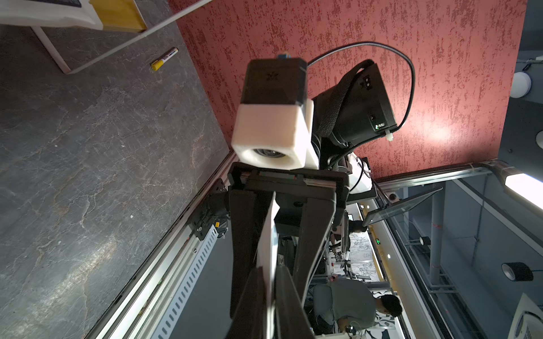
From the camera's point of view, is the surface at (212,73) or the surface at (83,277) farther away?
[1] the surface at (212,73) [2] the surface at (83,277)
Answer: [1] the surface at (212,73)
Given the yellow pen seen at (165,58) and the surface at (217,133), return the one closer to the camera.
[1] the surface at (217,133) [2] the yellow pen seen at (165,58)
Answer: [2] the yellow pen seen at (165,58)
Length of the straight line joining the yellow pen seen at (165,58) and the surface at (212,73)?
[1] 55 millimetres [2] 110 millimetres [3] 434 millimetres [4] 218 millimetres
Answer: [4] 218 millimetres
If I drew a straight line from the surface at (217,133) to the surface at (189,322), how long would it be?
[1] 522 millimetres [2] 309 millimetres
Answer: [1] 522 millimetres
